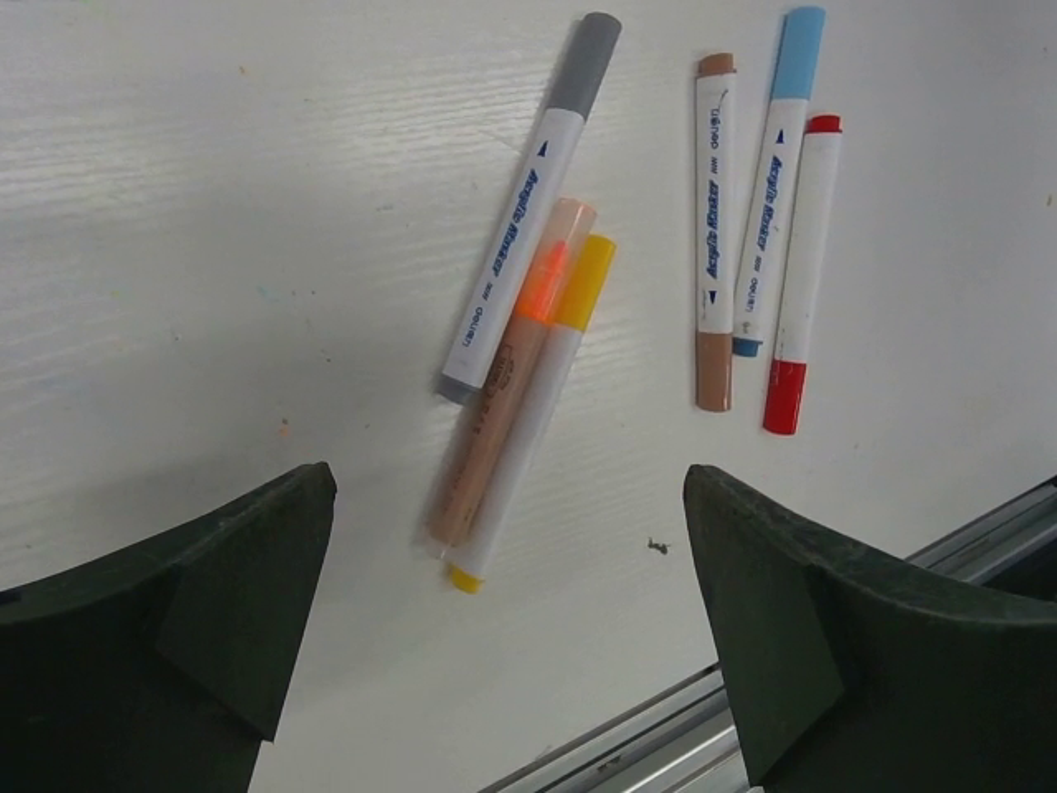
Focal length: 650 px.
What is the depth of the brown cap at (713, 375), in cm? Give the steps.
Actual size ≈ 2.9 cm
Edge pixels: (713, 334), (713, 410)
Size in pixels = 410 - 334 = 76 px
Depth = focal length × actual size / size in pixels = 650 × 2.9 / 76 = 24.8 cm
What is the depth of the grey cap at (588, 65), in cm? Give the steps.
Actual size ≈ 1.3 cm
Edge pixels: (563, 56), (605, 72)
Size in pixels = √((605 - 563)² + (72 - 56)²) = 45 px
Depth = focal length × actual size / size in pixels = 650 × 1.3 / 45 = 18.8 cm
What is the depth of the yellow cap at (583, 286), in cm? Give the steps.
Actual size ≈ 3.1 cm
Edge pixels: (568, 326), (604, 236)
Size in pixels = √((604 - 568)² + (326 - 236)²) = 97 px
Depth = focal length × actual size / size in pixels = 650 × 3.1 / 97 = 20.8 cm
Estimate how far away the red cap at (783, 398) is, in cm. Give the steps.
Actual size ≈ 2.9 cm
Edge pixels: (779, 433), (789, 362)
Size in pixels = √((789 - 779)² + (433 - 362)²) = 72 px
Depth = focal length × actual size / size in pixels = 650 × 2.9 / 72 = 26.2 cm
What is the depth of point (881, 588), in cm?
7.5
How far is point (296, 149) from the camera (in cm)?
16.5
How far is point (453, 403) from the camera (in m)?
0.202
